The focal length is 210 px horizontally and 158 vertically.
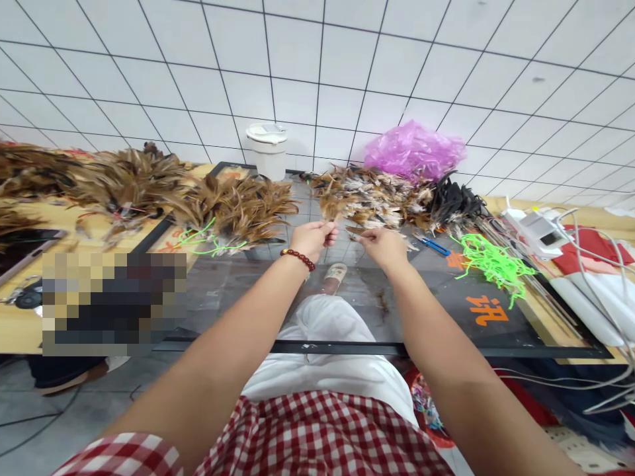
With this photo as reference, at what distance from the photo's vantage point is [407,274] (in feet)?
1.027

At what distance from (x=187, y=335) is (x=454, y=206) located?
62.3 cm

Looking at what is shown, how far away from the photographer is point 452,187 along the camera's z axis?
530 mm

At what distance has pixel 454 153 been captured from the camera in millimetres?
510

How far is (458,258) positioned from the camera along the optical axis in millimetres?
433

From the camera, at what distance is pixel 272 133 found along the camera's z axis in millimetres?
473

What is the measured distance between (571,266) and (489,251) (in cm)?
22.8

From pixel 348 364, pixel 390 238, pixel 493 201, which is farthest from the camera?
pixel 493 201

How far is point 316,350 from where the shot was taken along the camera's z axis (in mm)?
285

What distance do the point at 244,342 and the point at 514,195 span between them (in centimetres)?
93.0

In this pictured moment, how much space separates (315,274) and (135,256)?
856 mm

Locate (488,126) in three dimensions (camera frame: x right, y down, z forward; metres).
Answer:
(0.416, -0.358, 0.475)

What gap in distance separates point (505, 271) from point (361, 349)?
0.347 metres

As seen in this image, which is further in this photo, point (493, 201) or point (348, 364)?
point (493, 201)

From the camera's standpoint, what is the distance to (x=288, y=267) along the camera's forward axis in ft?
1.007

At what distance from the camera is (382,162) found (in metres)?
0.494

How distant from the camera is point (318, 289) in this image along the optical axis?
3.542 ft

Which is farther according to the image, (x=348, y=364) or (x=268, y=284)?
(x=348, y=364)

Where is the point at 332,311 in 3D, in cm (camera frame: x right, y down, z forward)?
(4.4, 28.2, 59.4)

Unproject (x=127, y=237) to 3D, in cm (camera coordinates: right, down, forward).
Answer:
(-35.7, 0.1, 43.3)

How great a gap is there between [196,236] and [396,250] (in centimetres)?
37.2

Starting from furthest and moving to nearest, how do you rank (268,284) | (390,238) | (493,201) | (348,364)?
(493,201), (348,364), (390,238), (268,284)
